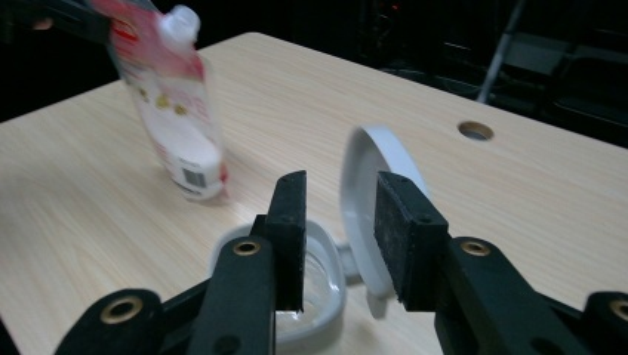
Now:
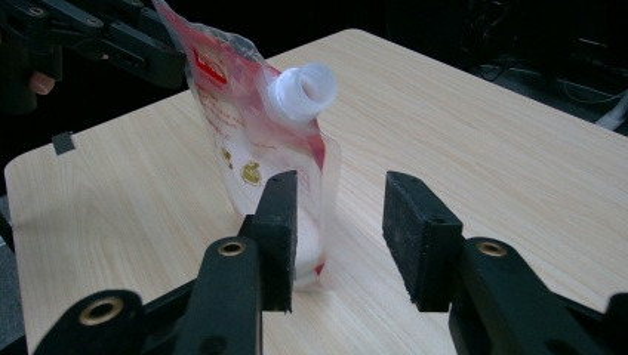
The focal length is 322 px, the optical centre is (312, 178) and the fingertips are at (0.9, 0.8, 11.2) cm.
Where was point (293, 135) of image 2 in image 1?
[182, 59]
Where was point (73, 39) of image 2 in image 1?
[22, 5]
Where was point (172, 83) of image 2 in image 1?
[101, 39]
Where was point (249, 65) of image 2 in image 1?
[148, 15]
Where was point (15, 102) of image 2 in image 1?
out of view
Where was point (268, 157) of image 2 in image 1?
[172, 86]
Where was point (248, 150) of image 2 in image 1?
[158, 86]
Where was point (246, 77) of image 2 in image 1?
[148, 24]
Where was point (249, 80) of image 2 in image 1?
[149, 26]
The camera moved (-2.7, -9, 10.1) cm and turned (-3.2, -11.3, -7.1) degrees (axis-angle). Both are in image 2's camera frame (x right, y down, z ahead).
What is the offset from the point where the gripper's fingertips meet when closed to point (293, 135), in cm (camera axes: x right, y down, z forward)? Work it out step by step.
Same point in image 1: (182, 59)
Lens distortion: small
Without the rotation = (182, 59) rotated by (3.2, 11.3, 7.1) degrees = (265, 34)
Parallax in y = 34 - 135 = -101 px
Pixels from centre = 34 - 178 = -144 px
Depth = (focal length × move down - pixels from centre × move ahead) / parallax = (322 × (-9) - (-144) × 10.1) / (-101) = (-2898 - (-1454.4)) / (-101) = -1443.6 / (-101) = 14.3 cm
Right of the camera = (x - centre x) × depth / focal length = (293 - 312) × 14.3 / 322 = -0.8 cm
Down from the camera = (y - centre y) × depth / focal length = (135 - 178) × 14.3 / 322 = -1.9 cm
Offset = (right, down, depth) - fingertips = (-0.8, -1.9, 14.3) - (0.9, 0.8, 11.2) = (-1.7, -2.7, 3.1) cm
Between the fingers? no
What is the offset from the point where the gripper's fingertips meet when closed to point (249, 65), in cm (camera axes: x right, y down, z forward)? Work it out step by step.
Same point in image 1: (148, 15)
Lens distortion: small
Without the rotation = (148, 15) rotated by (3.2, 11.3, 7.1) degrees = (239, -10)
Parallax in y = -10 - 65 = -75 px
Pixels from centre = -10 - 178 = -188 px
Depth = (focal length × move down - pixels from centre × move ahead) / parallax = (322 × (-9) - (-188) × 10.1) / (-75) = (-2898 - (-1898.8)) / (-75) = -999.2 / (-75) = 13.3 cm
Right of the camera = (x - centre x) × depth / focal length = (249 - 312) × 13.3 / 322 = -2.6 cm
Down from the camera = (y - centre y) × depth / focal length = (65 - 178) × 13.3 / 322 = -4.7 cm
Offset = (right, down, depth) - fingertips = (-2.6, -4.7, 13.3) - (0.9, 0.8, 11.2) = (-3.5, -5.5, 2.1) cm
Between the fingers? no
